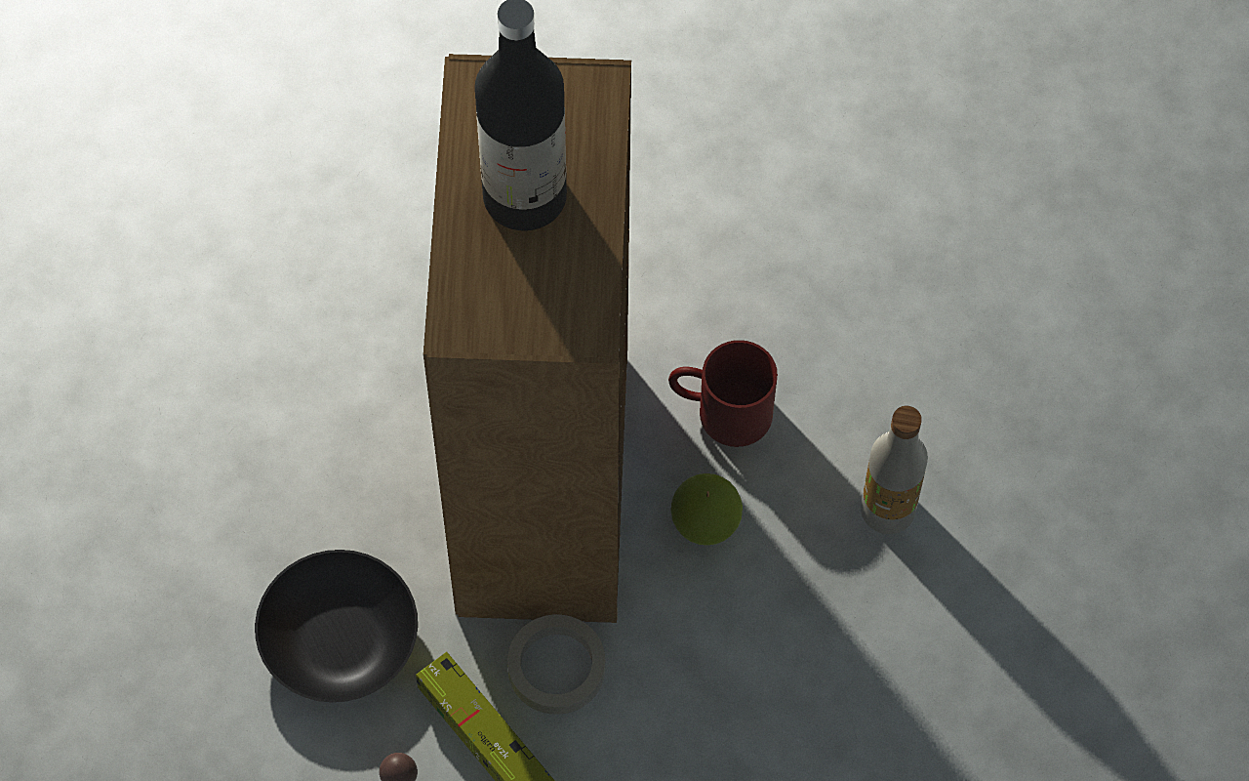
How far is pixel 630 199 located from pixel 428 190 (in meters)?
0.23

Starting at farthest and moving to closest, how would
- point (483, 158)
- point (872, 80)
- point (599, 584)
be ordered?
point (872, 80)
point (599, 584)
point (483, 158)

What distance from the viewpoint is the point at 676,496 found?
325.7 cm

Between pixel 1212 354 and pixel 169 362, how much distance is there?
1160mm

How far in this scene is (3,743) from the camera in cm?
319.1

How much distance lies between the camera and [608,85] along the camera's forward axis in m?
2.81

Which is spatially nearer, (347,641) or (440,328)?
(440,328)

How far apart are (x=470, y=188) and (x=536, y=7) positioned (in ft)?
2.85

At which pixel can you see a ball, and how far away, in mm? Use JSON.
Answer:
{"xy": [398, 768], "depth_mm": 3140}

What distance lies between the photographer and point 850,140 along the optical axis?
138.15 inches

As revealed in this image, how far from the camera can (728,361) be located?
332.3 cm

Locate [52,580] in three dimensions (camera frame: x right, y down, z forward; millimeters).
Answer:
(-614, 204, 3270)

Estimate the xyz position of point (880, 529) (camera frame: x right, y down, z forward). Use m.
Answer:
(0.277, 0.150, 3.291)

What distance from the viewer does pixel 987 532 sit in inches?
129.89

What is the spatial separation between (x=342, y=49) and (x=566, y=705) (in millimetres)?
860

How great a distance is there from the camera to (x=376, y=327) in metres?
3.40

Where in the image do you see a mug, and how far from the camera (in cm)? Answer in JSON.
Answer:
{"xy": [733, 391], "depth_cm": 336.6}

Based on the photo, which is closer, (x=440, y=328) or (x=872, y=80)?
(x=440, y=328)

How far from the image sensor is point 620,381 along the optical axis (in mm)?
3023
